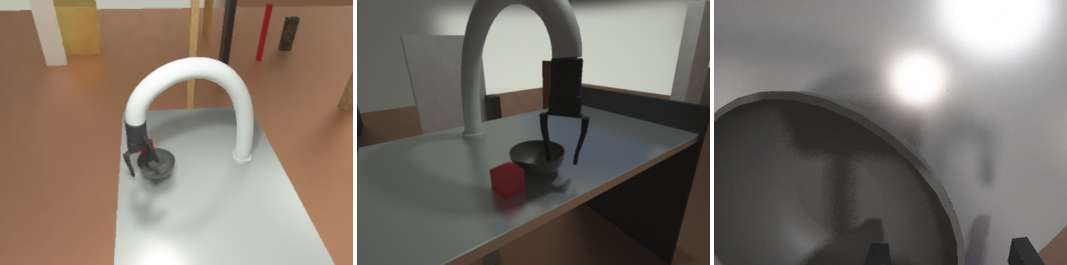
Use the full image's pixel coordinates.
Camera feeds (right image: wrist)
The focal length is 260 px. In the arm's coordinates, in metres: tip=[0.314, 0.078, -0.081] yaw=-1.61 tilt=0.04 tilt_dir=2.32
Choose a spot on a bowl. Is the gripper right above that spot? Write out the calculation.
Bowl: pixel (822, 209)
Going straight down, the gripper lands at: (950, 251)
Error right in the image: about -0.083 m
Error up in the image: about 0.001 m
Image right, in the arm's axes = (cos(yaw), sin(yaw)) = (cos(-1.61), sin(-1.61)) = (-0.039, -0.999)
Image up, in the arm's axes = (-sin(yaw), cos(yaw)) = (0.999, -0.039)
Move = error right * image right + error up * image up = -0.083 * (-0.039, -0.999) + 0.001 * (0.999, -0.039) = (0.004, 0.083) m
Goal = tip + move = (0.314, 0.078) + (0.004, 0.083) = (0.318, 0.161) m
Length of the move = sqrt(0.004^2 + 0.083^2) = 0.083 m
Lined up (within 0.02 m)? 0.083 >= 0.02, so no
